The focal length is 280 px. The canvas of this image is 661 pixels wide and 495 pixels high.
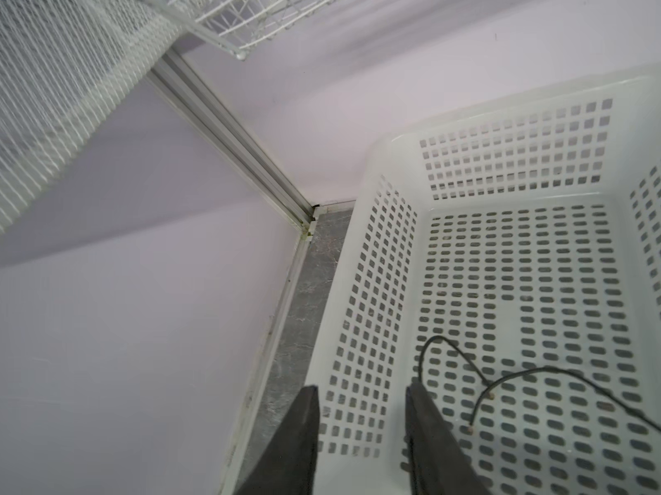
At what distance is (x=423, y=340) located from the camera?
288 mm

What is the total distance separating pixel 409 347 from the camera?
285mm

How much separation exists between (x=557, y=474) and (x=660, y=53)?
1.055 feet

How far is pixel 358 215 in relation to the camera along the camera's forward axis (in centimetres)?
27.5

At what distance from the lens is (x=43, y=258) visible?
10.55 inches

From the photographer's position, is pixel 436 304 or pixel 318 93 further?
pixel 318 93

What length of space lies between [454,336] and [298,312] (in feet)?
0.704

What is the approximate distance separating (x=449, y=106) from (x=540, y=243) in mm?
165

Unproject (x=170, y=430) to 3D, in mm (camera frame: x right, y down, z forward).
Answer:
(-183, 198, 346)

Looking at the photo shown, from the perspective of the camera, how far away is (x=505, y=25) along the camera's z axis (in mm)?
223

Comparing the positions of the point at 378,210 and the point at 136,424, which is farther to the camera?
the point at 136,424

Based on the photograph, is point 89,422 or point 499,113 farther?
point 89,422

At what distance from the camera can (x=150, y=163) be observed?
0.340 meters

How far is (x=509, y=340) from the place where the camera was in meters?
0.238

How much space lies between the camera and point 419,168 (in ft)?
1.054

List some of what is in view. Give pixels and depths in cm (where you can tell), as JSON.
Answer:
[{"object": "black cable", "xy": [546, 368]}, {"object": "side wall", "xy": [127, 300], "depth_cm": 31.7}]

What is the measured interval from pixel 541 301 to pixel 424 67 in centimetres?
24.0

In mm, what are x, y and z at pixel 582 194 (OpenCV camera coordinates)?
(256, -50, 258)
